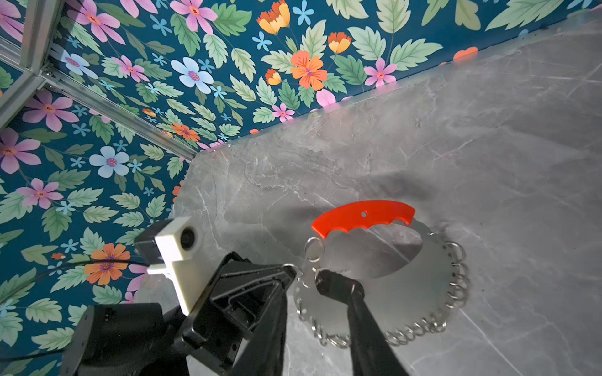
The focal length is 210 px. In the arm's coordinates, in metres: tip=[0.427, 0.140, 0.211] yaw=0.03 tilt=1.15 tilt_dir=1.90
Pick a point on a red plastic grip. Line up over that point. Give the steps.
Red plastic grip: pixel (361, 216)
Spot straight below the gripper: (406, 318)
Error right in the picture ≈ -0.012 m
Error up in the picture ≈ 0.086 m
Picture right, in the arm's axes = (cos(yaw), sin(yaw)) = (cos(0.03), sin(0.03)) = (1.000, 0.030)
Picture up, in the arm's axes = (-sin(yaw), cos(yaw)) = (-0.030, 1.000)
Move = error right · picture right + error up · picture up = -0.012 · (1.000, 0.030) + 0.086 · (-0.030, 1.000) = (-0.015, 0.086) m
Goal = tip + move = (0.427, 0.140) + (-0.015, 0.086) = (0.412, 0.226) m
Length of the move = √((-0.015)² + 0.086²) = 0.087 m
Lined up before moving (within 0.02 m)? 0.087 ≥ 0.02, so no
